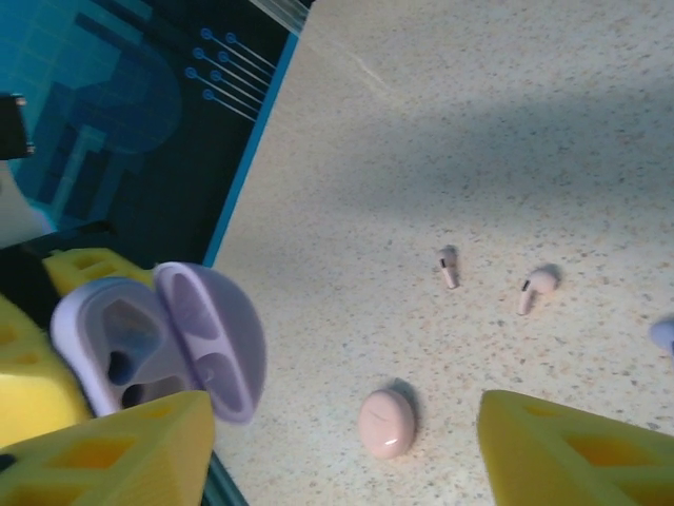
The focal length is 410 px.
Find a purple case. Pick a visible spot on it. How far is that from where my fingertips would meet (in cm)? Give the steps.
Where the fingertips would meet: at (344, 410), depth ~ 9.3 cm
Purple case: at (139, 345), depth ~ 10.1 cm
Ahead = object depth - fingertip depth = 10.1 - 9.3 = 0.8 cm
Right of the fingertips ~ -5.0 cm
Down from the fingertips ~ -1.3 cm
Straight-line distance = sqrt(ahead**2 + right**2 + down**2) = sqrt(0.8**2 + (-5.0)**2 + (-1.3)**2) = 5.2 cm
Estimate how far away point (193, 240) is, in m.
0.75
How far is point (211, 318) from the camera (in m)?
0.10
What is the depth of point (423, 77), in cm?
42.3
